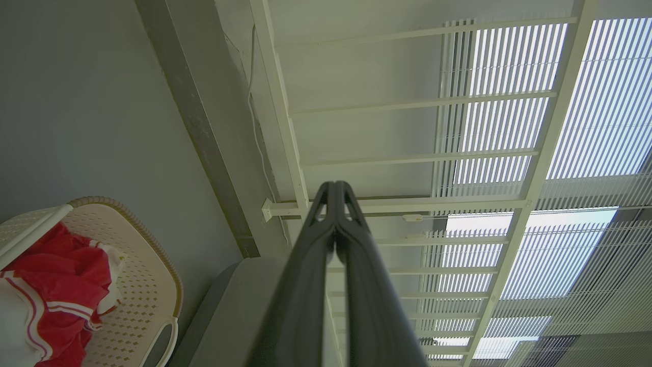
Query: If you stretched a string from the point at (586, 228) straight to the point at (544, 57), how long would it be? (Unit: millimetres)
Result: Looks like 849 mm.
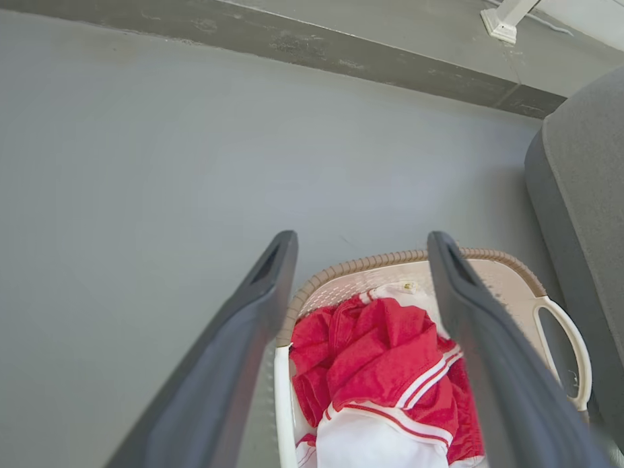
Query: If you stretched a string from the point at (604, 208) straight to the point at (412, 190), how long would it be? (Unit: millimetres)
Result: Looks like 255 mm.
